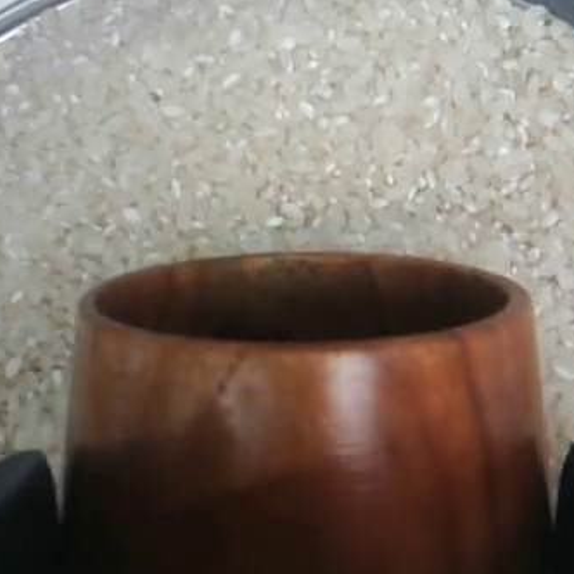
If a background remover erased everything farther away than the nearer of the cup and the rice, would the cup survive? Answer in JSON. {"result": "yes"}
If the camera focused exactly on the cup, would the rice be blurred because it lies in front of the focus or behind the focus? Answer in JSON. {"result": "behind the focus"}
